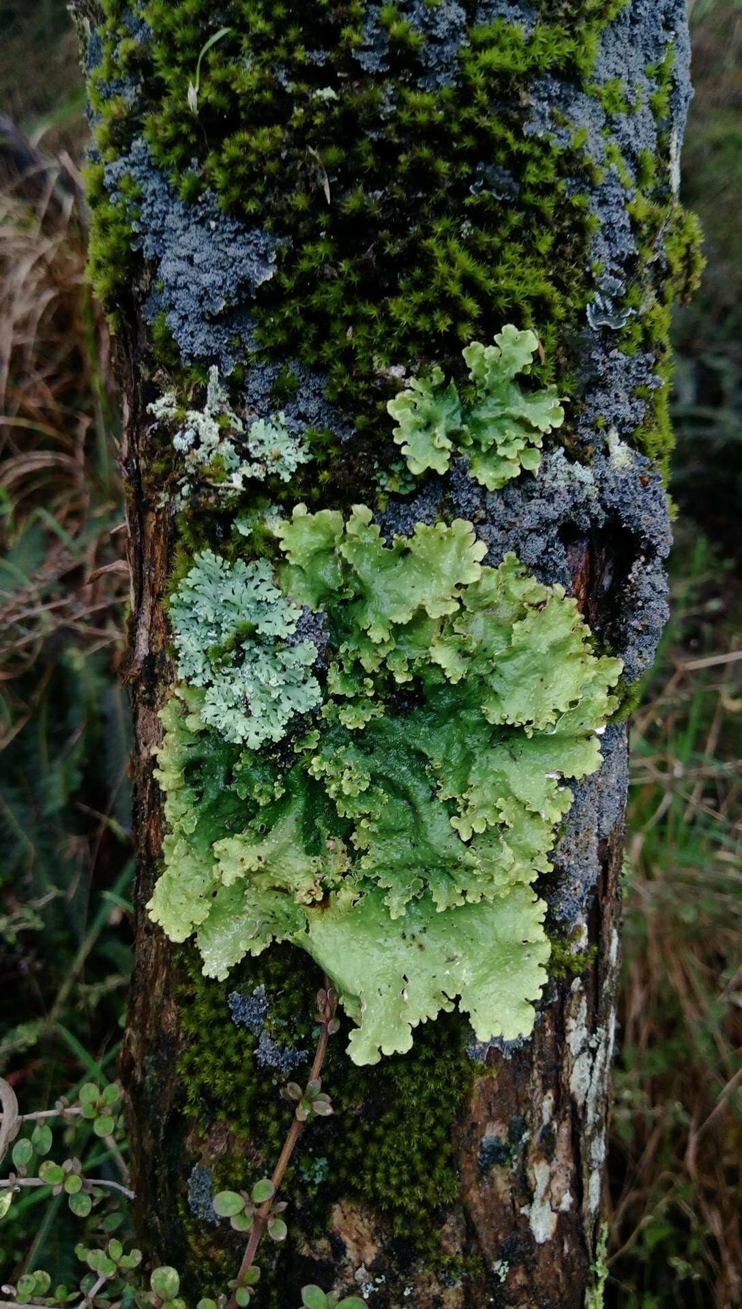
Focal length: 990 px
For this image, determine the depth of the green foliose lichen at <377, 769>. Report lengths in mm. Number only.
241
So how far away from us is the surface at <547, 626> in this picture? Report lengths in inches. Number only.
9.2
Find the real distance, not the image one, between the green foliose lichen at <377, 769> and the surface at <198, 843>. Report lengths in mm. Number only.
49
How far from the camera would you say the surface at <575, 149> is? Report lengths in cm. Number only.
23.6
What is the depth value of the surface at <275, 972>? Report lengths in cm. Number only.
25.3
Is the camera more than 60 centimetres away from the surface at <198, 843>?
No
